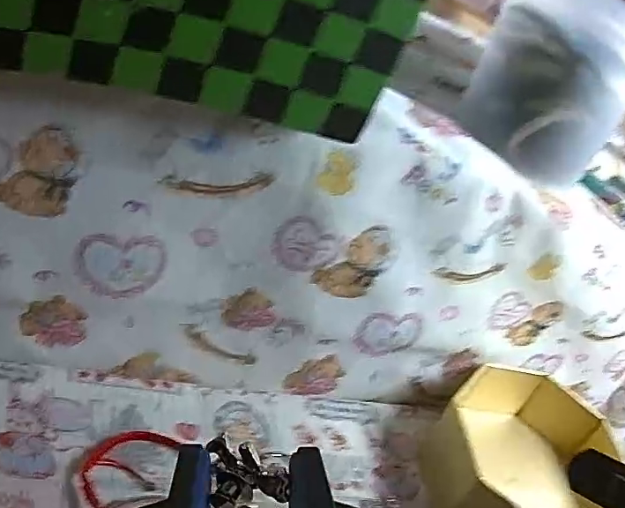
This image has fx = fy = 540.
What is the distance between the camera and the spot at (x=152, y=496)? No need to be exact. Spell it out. Nineteen centimetres.
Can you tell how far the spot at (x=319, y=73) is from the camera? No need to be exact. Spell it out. Sixteen centimetres.
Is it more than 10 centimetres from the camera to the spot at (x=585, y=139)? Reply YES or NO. YES.
